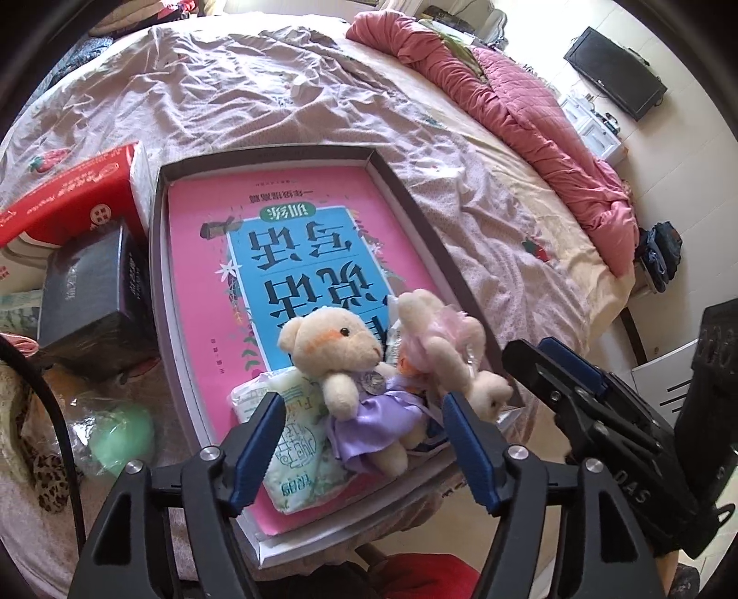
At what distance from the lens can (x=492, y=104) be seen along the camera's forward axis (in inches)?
21.20

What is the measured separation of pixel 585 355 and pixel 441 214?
0.306 meters

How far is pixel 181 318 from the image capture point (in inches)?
6.42

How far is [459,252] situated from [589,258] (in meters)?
0.445

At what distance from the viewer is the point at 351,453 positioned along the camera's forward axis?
0.123 m

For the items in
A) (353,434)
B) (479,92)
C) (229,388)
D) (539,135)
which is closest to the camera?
(353,434)

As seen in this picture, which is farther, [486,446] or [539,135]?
[539,135]

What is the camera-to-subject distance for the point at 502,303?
27.4 cm

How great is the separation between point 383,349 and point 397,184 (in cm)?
16.8

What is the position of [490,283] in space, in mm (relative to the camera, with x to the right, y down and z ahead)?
(129, -41, 273)

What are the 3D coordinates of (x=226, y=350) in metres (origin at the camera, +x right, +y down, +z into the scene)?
(-0.091, 0.018, 0.169)

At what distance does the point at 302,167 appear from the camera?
253 mm

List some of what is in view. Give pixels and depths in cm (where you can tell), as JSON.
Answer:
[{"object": "red box", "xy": [69, 198]}, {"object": "shallow grey tray", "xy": [396, 184], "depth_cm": 26.1}, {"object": "purple dress", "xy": [377, 426], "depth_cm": 13.1}, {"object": "pink book", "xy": [202, 258], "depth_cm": 18.5}, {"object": "pale green tissue pack", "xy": [299, 460], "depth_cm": 13.6}, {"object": "dark box", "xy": [92, 295]}]

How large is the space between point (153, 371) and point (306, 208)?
186 mm

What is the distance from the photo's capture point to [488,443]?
78 millimetres

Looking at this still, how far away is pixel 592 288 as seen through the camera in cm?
41.0

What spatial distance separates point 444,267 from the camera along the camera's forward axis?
0.243 meters

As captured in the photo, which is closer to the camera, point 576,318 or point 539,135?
point 576,318
